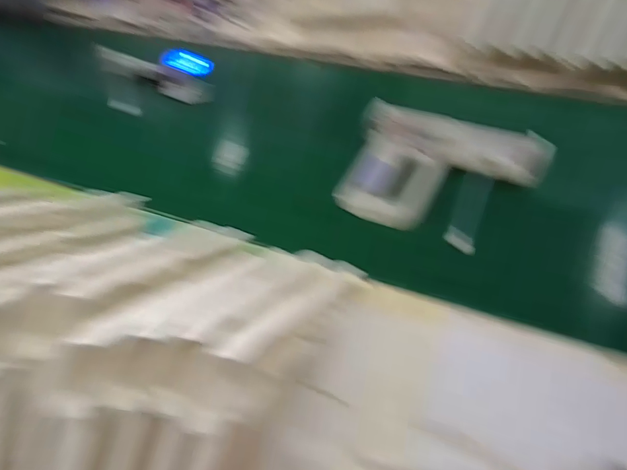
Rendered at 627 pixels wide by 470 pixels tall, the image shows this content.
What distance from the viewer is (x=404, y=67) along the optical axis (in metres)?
0.710

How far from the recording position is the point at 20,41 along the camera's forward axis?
4.666 feet

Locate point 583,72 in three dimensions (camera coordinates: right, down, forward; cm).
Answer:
(41.0, -24.7, 62.1)

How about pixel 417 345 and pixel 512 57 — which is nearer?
pixel 417 345

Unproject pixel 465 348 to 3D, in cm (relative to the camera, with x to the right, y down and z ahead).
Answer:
(14.7, 11.0, 40.0)

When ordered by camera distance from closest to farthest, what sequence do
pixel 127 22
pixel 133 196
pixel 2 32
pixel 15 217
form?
pixel 15 217
pixel 133 196
pixel 127 22
pixel 2 32

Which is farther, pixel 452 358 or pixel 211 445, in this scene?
pixel 452 358

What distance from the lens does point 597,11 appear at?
59.3cm

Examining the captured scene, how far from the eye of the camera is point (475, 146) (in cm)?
53.9

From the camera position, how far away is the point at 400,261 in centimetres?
76.4

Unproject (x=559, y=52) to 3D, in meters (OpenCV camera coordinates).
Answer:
(0.372, -0.276, 0.618)

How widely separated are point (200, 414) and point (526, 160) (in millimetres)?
467

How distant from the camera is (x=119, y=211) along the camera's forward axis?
0.474 m

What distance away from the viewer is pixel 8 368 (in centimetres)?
30.8

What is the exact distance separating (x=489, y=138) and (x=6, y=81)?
1.691 meters

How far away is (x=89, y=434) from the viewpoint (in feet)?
0.958

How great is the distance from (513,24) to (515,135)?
0.232 metres

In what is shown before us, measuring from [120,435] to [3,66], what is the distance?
1.658m

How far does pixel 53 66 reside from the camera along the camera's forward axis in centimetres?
157.1

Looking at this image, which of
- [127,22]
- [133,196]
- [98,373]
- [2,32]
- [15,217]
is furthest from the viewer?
[2,32]

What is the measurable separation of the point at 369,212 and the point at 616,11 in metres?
0.479

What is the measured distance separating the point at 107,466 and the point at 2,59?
5.389ft

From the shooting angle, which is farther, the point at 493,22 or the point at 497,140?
the point at 493,22
